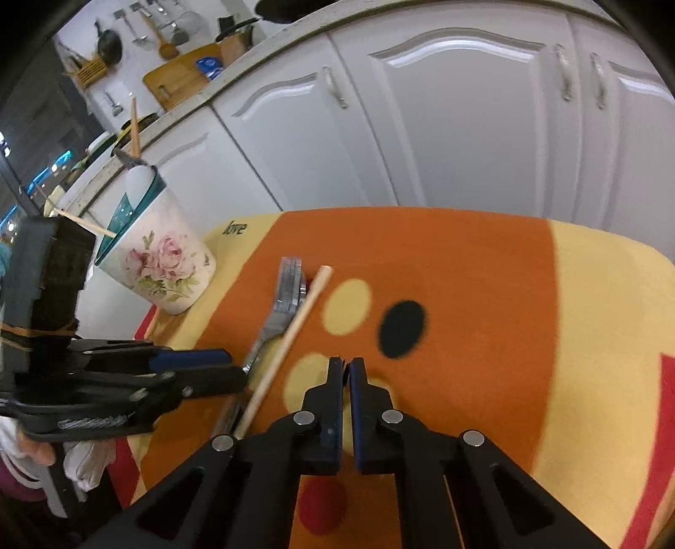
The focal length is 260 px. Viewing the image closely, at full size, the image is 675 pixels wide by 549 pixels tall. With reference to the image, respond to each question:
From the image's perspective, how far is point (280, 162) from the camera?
68.5 cm

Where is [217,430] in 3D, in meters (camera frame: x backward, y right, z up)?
(-0.147, -0.083, -0.089)

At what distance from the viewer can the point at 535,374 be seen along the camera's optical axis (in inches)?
3.76

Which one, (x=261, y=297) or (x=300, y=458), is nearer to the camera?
(x=300, y=458)

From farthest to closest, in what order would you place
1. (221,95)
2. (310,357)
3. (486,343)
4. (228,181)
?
(228,181)
(221,95)
(310,357)
(486,343)

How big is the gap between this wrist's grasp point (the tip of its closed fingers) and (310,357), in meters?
0.033

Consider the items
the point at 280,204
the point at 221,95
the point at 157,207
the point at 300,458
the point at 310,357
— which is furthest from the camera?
the point at 280,204

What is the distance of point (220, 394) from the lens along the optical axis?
0.442ft

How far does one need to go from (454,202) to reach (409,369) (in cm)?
54.7

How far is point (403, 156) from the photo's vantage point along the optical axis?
1.661 feet

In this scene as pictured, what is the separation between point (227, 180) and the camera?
692 mm

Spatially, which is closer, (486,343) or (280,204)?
(486,343)

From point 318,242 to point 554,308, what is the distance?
0.608 feet

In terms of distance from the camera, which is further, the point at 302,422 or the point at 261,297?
the point at 261,297

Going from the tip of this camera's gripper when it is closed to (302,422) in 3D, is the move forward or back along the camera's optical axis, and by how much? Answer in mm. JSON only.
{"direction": "back", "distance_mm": 51}

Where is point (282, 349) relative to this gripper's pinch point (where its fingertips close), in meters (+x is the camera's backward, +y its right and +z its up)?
(-0.034, -0.038, 0.004)

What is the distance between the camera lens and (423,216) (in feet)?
0.613

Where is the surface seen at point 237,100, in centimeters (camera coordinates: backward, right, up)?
(-51.4, -27.8, 54.2)

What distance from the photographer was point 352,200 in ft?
2.334

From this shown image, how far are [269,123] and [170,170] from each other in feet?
0.975

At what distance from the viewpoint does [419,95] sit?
35.9 centimetres

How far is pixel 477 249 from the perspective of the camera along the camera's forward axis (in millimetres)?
151

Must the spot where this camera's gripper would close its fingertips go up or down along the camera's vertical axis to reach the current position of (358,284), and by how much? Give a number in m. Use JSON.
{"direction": "up", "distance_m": 0.047}

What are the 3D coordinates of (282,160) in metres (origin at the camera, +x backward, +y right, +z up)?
(-0.674, -0.166, 0.409)

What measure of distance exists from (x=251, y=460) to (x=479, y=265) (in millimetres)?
154

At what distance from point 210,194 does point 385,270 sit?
27.67 inches

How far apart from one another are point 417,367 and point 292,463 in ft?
0.274
